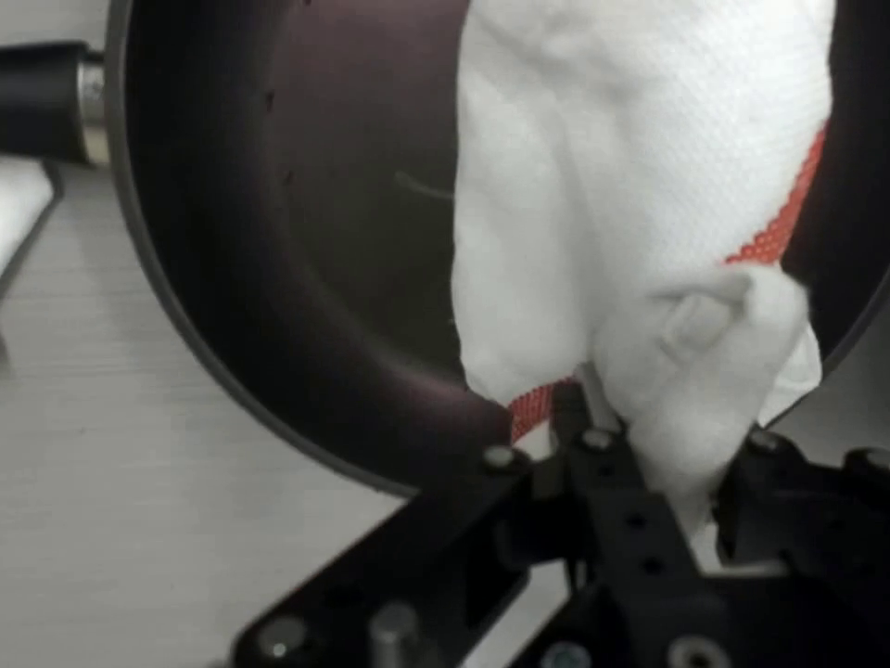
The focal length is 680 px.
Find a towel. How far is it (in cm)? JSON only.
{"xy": [645, 108], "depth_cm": 13.4}
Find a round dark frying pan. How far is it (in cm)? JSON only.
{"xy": [271, 126], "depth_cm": 28.5}
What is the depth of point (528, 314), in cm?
16.2
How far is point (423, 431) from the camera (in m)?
0.322
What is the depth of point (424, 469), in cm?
30.9
